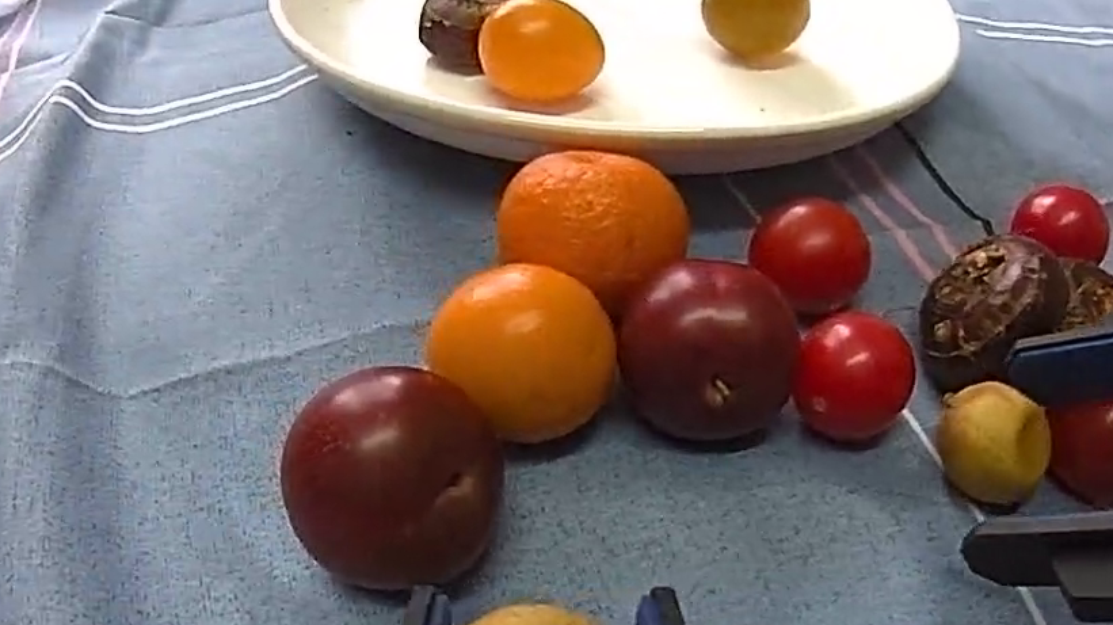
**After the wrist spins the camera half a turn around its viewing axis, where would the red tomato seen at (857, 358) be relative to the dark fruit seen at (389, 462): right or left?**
left

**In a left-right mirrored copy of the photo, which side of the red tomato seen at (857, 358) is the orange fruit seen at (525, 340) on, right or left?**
right

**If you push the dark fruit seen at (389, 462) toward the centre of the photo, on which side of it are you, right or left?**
left

